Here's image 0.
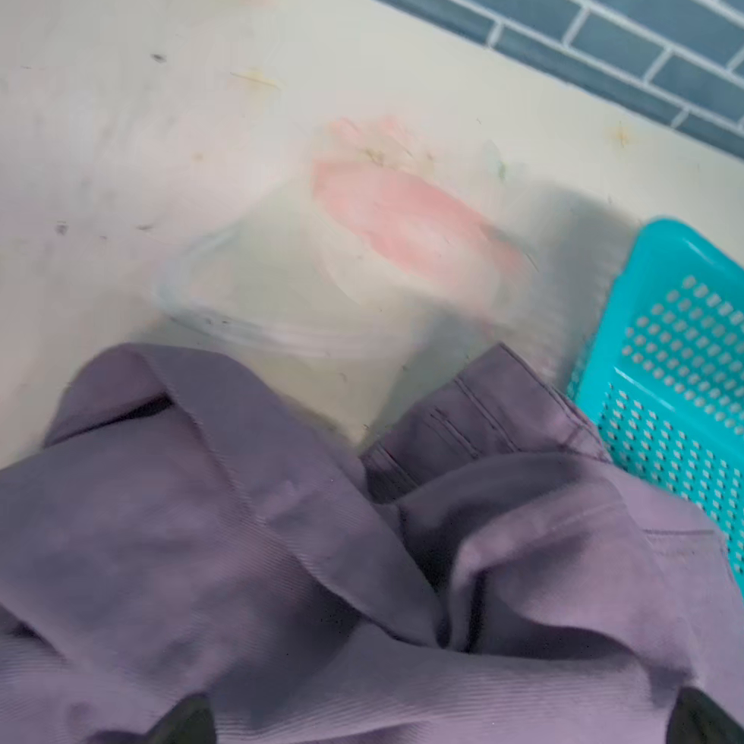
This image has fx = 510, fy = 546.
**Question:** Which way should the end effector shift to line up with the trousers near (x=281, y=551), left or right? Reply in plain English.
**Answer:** Left.

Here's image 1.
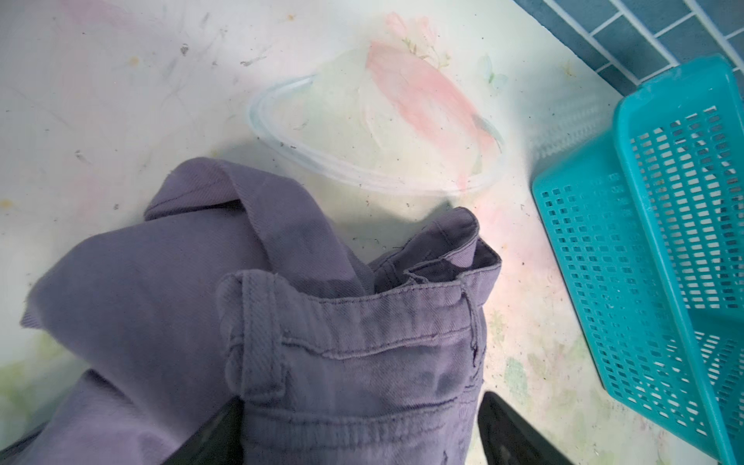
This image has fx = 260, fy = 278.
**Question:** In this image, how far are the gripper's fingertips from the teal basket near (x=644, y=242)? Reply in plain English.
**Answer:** That's about 28.9 cm.

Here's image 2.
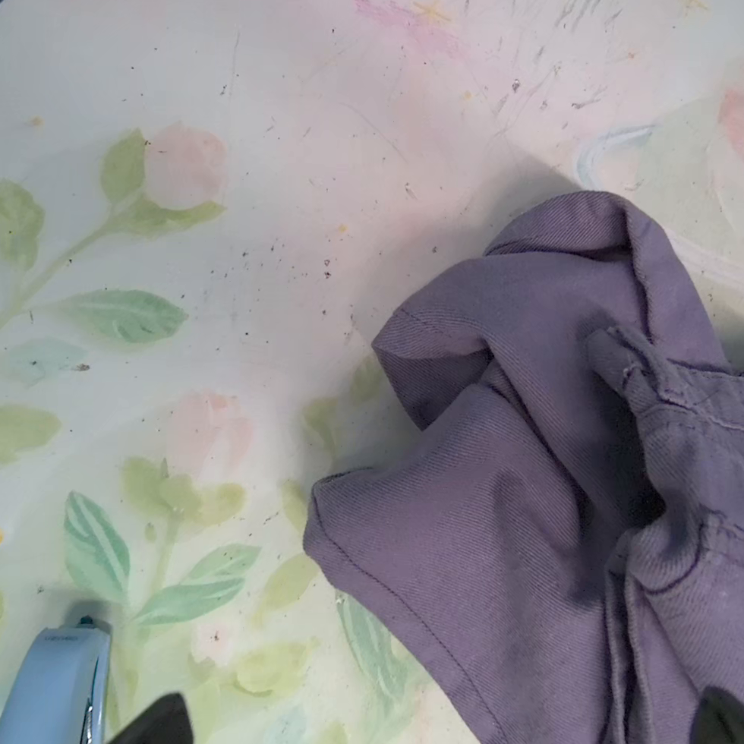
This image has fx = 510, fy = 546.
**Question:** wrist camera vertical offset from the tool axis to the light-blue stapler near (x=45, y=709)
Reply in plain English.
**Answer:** 8.4 cm down.

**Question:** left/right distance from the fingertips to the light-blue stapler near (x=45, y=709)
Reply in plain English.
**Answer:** Should be 14.1 cm to the left.

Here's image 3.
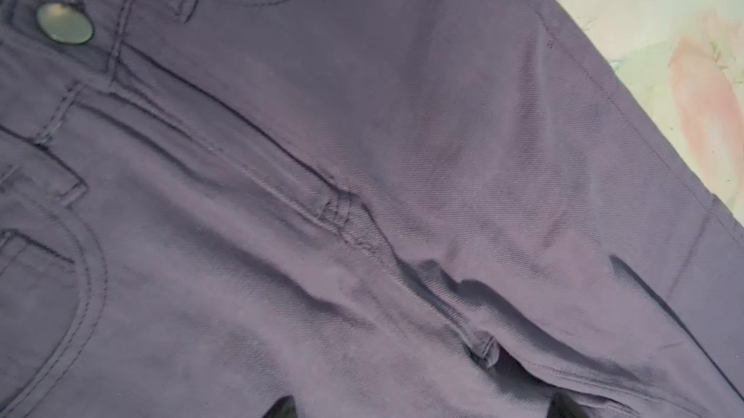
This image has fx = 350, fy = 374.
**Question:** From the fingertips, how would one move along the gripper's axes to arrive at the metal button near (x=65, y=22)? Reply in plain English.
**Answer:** 16.2 cm to the left, 8.5 cm up and 11.9 cm forward to reach the metal button near (x=65, y=22).

